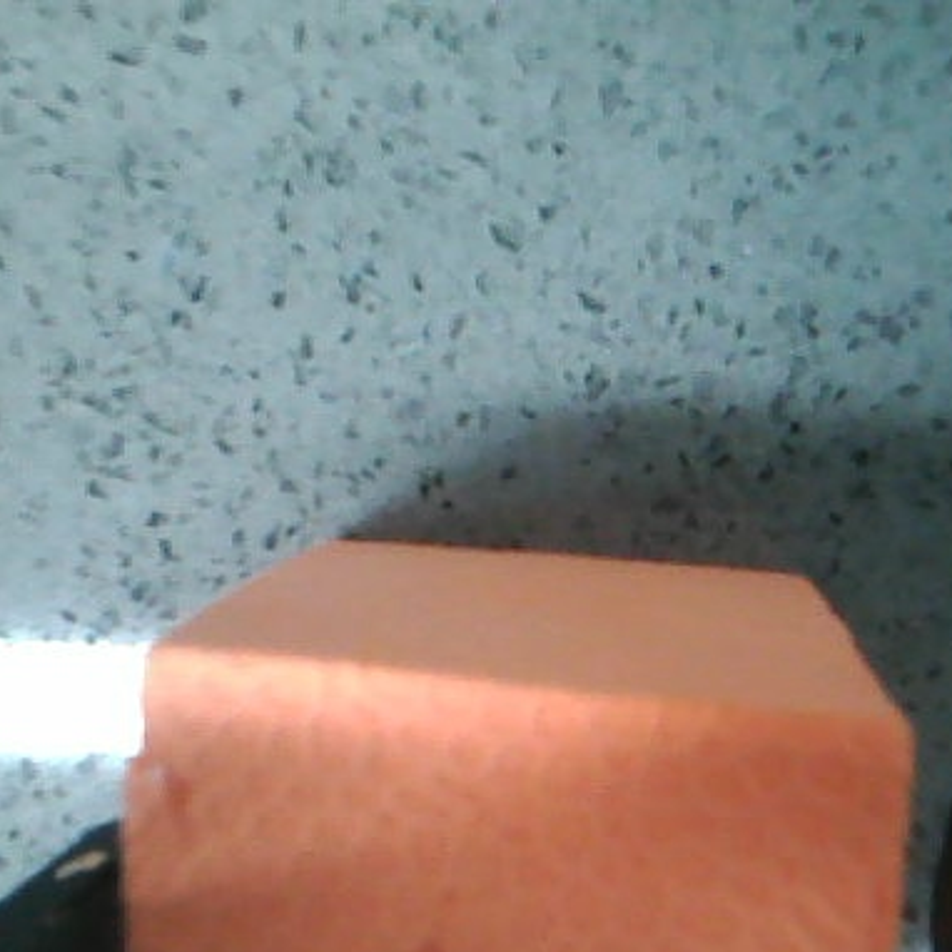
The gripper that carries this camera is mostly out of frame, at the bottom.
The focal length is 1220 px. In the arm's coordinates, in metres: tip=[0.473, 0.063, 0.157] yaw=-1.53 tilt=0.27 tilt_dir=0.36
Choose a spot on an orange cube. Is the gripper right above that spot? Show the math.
Orange cube: at (517, 871)
Going straight down, the gripper lands at: (574, 906)
Error right in the image ≈ -0.003 m
Error up in the image ≈ 0.012 m
Image right, in the arm's axes = (cos(yaw), sin(yaw)) = (cos(-1.53), sin(-1.53)) = (0.041, -0.999)
Image up, in the arm's axes = (-sin(yaw), cos(yaw)) = (0.999, 0.041)
Move = error right × image right + error up × image up = -0.003 × (0.041, -0.999) + 0.012 × (0.999, 0.041) = (0.012, 0.003) m
Goal = tip + move = (0.473, 0.063) + (0.012, 0.003) = (0.485, 0.066) m
Distance to move = √(0.012² + 0.003²) = 0.012 m
Lined up (within 0.02 m)? 0.012 < 0.02, so yes
